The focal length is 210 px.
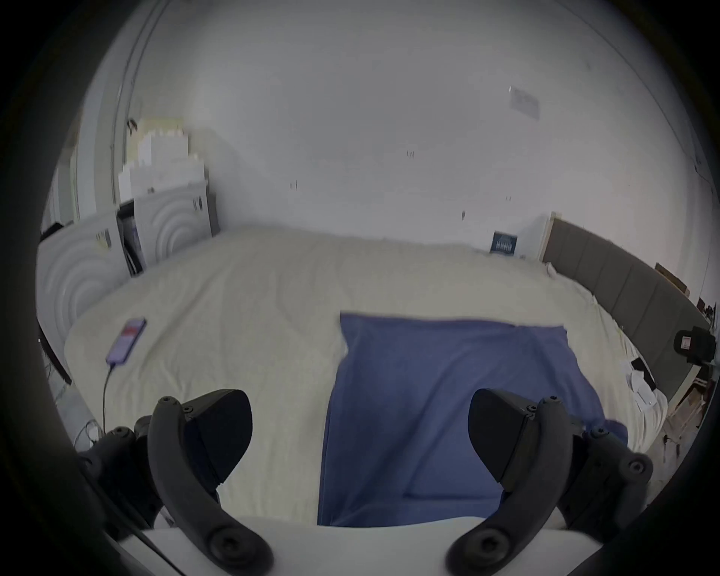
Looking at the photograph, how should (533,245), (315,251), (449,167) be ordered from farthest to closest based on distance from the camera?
(533,245) > (449,167) > (315,251)

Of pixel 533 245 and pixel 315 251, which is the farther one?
pixel 533 245

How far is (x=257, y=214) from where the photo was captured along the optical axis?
1.217 meters

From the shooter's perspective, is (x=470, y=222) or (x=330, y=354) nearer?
(x=330, y=354)

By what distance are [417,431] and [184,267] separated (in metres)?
0.917

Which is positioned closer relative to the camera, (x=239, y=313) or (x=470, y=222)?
(x=239, y=313)

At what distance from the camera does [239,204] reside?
119.4cm

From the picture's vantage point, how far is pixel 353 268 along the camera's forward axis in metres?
0.720

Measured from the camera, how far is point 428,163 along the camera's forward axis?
97.0cm

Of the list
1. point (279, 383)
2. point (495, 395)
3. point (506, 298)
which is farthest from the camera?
point (506, 298)

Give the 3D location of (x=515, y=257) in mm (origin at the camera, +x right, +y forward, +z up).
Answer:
(917, 1034, 183)

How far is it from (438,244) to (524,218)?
620 mm

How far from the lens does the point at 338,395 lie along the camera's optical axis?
0.308 metres

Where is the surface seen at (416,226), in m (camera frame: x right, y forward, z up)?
(0.313, 1.144, 0.351)

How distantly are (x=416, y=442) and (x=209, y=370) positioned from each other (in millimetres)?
373

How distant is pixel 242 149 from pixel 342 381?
1.427m

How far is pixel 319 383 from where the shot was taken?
33.0 cm

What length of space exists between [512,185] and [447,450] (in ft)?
4.357

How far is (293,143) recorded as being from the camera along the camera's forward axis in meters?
0.987

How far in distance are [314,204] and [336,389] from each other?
42.74 inches

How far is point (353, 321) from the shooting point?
18.41 inches

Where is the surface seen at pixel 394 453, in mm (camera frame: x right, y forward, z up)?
(46, 232, -225)

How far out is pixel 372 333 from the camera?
442 millimetres
